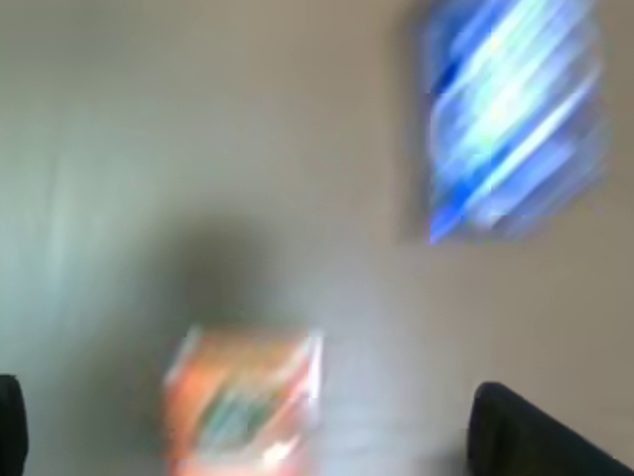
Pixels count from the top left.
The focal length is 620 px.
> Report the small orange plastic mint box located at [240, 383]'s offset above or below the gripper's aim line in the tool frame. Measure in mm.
down: 57
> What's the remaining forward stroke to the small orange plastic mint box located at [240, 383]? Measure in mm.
68
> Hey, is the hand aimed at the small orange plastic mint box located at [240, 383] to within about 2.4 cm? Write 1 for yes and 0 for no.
0
